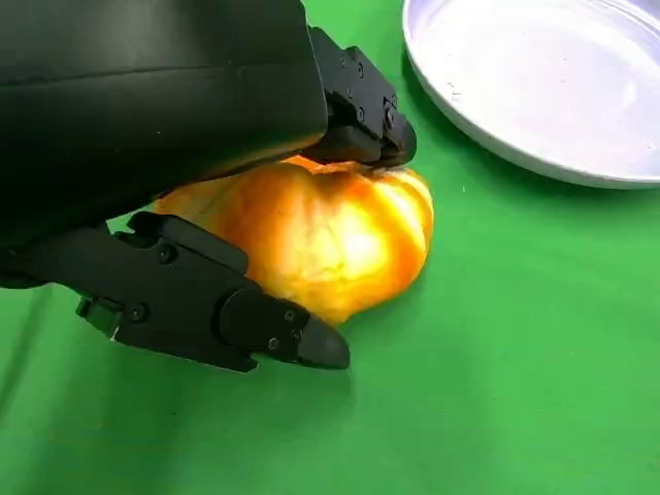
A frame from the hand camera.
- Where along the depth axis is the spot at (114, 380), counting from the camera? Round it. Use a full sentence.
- The camera sees the spot at (114, 380) at a depth of 0.15 m.
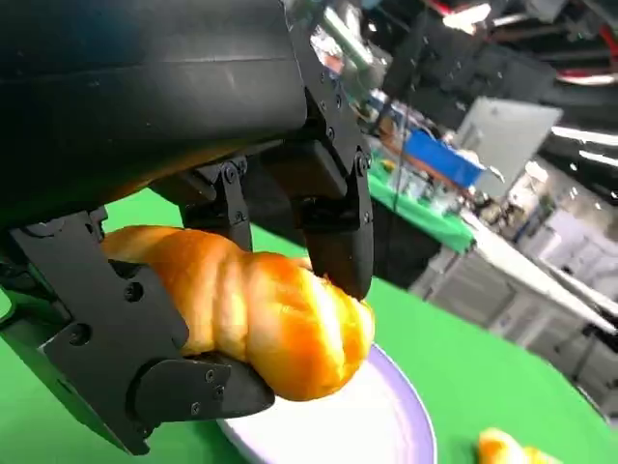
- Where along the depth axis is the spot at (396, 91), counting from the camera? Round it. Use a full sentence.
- The camera sees the spot at (396, 91) at a depth of 2.43 m.
